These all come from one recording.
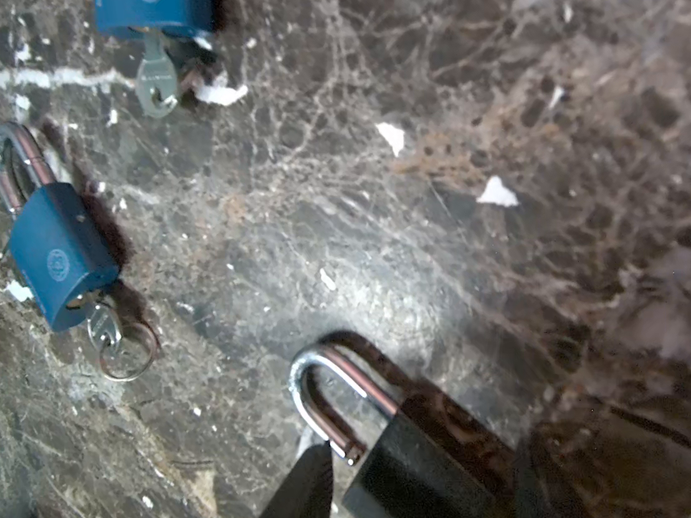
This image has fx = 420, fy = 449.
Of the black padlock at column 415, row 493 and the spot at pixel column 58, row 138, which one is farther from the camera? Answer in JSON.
{"estimate": "spot at pixel column 58, row 138"}
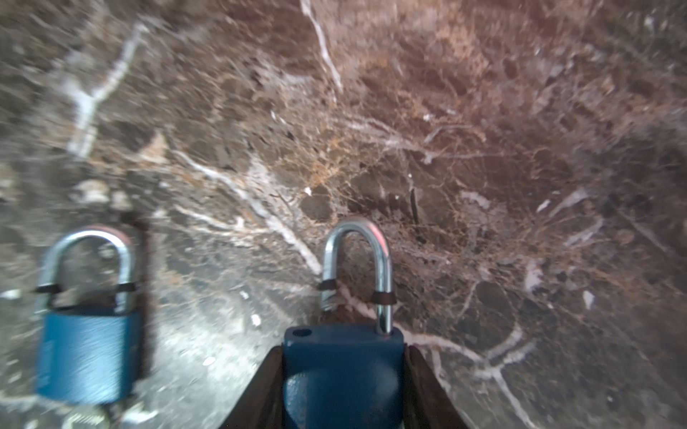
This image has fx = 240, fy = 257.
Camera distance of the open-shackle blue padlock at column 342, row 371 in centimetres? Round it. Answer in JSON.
{"estimate_cm": 8}
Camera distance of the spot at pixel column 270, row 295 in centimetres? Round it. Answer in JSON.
{"estimate_cm": 12}
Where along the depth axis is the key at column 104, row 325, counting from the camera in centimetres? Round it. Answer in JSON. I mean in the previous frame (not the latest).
{"estimate_cm": 16}
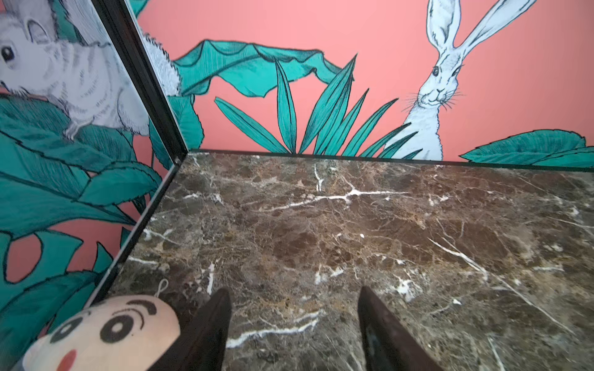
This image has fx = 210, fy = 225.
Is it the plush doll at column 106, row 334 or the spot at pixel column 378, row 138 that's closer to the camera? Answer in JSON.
{"estimate": "plush doll at column 106, row 334"}
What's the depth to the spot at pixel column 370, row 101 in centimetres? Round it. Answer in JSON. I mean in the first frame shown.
{"estimate_cm": 10}
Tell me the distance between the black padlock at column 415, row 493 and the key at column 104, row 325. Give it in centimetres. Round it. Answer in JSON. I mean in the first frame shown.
{"estimate_cm": 12}
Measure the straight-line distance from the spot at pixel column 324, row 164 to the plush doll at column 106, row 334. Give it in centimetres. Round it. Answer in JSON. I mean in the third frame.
{"estimate_cm": 38}
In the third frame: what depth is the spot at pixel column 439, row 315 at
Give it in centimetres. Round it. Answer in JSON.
{"estimate_cm": 26}
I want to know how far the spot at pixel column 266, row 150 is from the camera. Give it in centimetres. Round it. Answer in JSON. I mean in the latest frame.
{"estimate_cm": 50}
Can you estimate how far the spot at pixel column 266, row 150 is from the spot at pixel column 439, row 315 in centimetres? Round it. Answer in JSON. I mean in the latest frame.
{"estimate_cm": 41}
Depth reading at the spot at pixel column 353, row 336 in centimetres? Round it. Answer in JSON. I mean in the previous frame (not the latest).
{"estimate_cm": 9}
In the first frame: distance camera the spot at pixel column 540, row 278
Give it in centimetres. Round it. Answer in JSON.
{"estimate_cm": 8}
